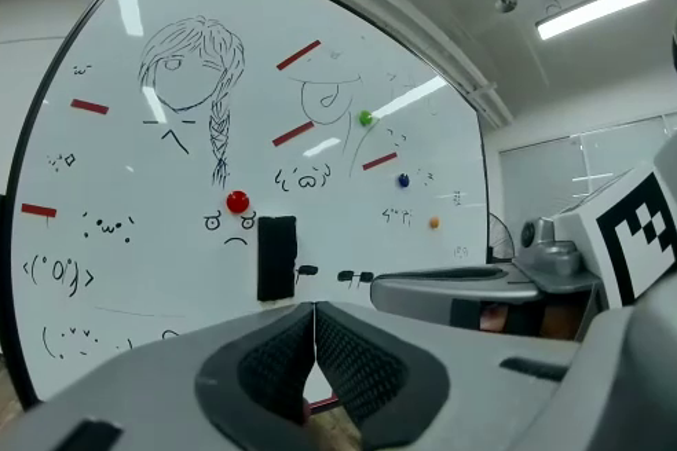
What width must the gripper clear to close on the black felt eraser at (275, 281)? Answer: Around 53 mm.
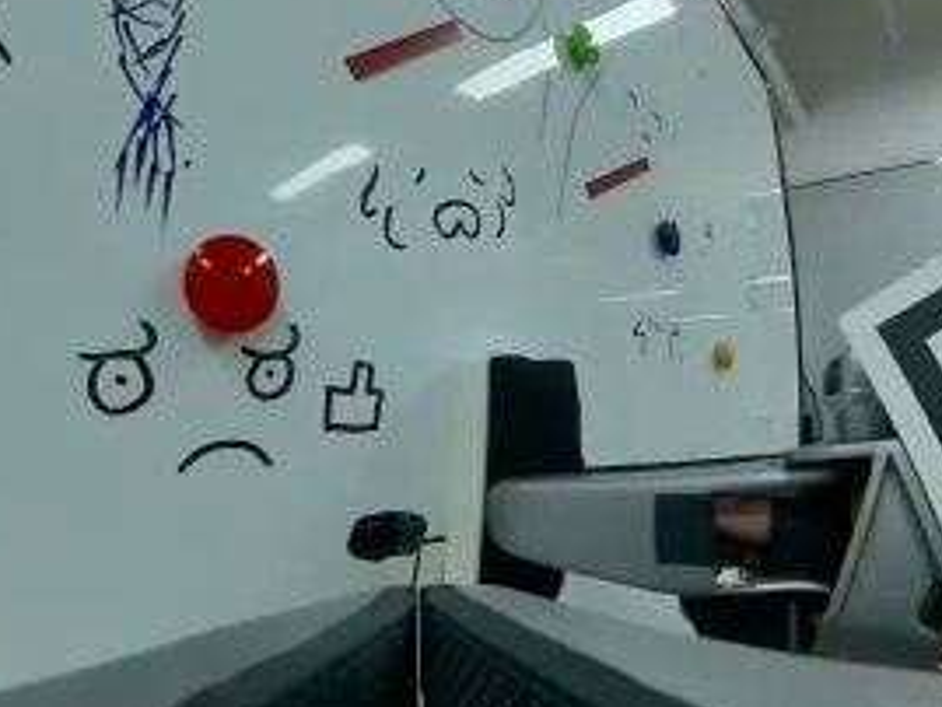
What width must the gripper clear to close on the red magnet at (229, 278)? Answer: Around 28 mm.
